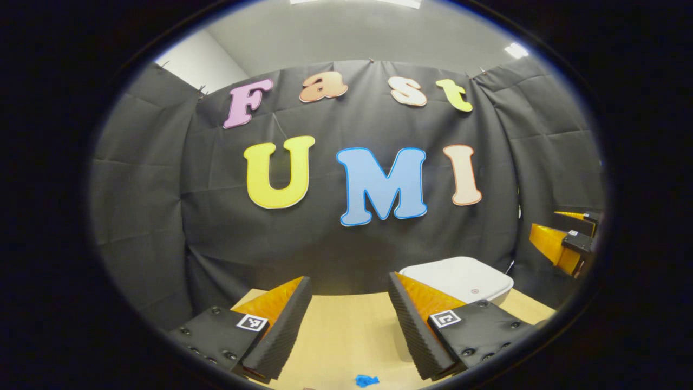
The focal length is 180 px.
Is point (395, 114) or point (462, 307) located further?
point (395, 114)

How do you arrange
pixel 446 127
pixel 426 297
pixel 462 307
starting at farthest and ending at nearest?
1. pixel 446 127
2. pixel 426 297
3. pixel 462 307

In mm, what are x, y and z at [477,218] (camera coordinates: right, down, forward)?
(534, 82, 554)

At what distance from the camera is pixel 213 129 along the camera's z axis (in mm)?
587

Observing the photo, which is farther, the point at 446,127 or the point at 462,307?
the point at 446,127

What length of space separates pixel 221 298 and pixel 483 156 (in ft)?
5.08

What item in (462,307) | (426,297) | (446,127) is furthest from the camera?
(446,127)

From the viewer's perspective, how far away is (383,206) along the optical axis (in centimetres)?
55.6

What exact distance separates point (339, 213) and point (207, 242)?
66.6 centimetres

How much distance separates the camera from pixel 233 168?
59.5cm

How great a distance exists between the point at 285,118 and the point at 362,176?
393 mm

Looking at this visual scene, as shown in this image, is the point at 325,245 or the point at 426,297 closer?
the point at 426,297

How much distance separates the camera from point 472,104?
1.678 feet

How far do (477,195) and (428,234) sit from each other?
10.61 inches

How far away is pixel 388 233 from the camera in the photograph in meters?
0.57

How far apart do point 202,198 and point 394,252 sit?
2.855 feet

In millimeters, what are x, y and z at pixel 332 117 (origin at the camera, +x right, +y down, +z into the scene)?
(-50, -343, 565)

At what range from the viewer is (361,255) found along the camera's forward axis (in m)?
0.58

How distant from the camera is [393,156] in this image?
22.10 inches

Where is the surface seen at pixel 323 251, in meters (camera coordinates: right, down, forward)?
(-0.080, 0.208, 0.597)

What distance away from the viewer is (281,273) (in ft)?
2.00

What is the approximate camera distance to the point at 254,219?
0.60 m

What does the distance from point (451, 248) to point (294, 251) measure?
605 mm
